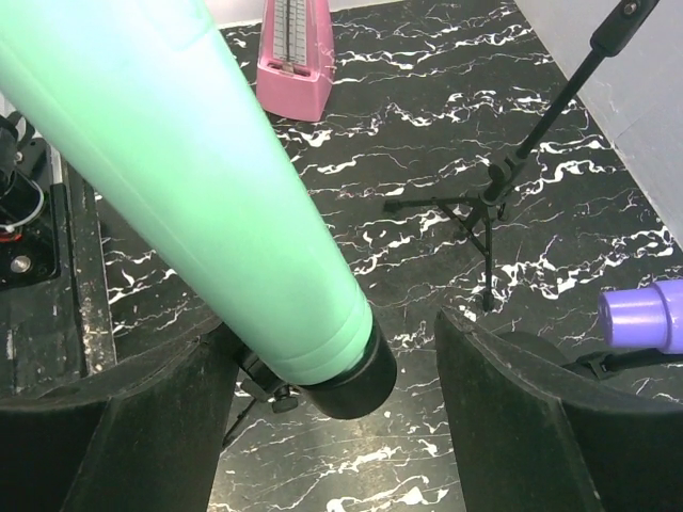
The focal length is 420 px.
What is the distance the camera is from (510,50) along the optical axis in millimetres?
668

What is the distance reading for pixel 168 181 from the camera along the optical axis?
8.5 cm

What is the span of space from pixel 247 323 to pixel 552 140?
621 mm

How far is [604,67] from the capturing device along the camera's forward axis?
59.2 centimetres

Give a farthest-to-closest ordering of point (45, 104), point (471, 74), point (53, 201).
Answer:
point (471, 74) → point (53, 201) → point (45, 104)

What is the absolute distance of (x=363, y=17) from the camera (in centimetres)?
67.1

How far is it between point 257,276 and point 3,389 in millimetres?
469

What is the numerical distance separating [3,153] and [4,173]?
19 millimetres

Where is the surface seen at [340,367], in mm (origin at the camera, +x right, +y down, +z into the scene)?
(0, 32, 126)

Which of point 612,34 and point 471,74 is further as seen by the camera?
point 471,74

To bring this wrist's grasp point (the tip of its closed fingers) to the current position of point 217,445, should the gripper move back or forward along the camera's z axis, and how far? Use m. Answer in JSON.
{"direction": "back", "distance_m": 0.031}

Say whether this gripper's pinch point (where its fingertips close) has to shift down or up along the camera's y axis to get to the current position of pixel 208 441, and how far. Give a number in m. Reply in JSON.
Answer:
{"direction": "down", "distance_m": 0.028}

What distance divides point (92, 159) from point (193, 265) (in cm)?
3.0

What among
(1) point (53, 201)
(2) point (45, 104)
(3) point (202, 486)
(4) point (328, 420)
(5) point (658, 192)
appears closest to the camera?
(2) point (45, 104)

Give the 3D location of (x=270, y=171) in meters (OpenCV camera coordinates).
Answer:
(-0.016, -0.020, 0.096)

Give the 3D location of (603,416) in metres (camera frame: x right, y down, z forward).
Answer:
(0.034, 0.020, 0.053)

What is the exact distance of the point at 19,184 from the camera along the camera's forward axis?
1.484ft

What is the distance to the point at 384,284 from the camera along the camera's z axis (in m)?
0.49

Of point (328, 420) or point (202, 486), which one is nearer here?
point (202, 486)

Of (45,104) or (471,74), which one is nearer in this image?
(45,104)

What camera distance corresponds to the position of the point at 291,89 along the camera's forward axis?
1.761 ft

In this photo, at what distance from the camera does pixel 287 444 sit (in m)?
0.42

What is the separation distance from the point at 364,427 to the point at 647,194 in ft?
1.65

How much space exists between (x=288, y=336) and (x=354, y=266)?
388 mm

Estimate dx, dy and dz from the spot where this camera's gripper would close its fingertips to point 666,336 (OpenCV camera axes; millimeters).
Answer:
(136, 12, 22)

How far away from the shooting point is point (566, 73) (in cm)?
65.5

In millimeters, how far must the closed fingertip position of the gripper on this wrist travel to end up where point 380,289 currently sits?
347
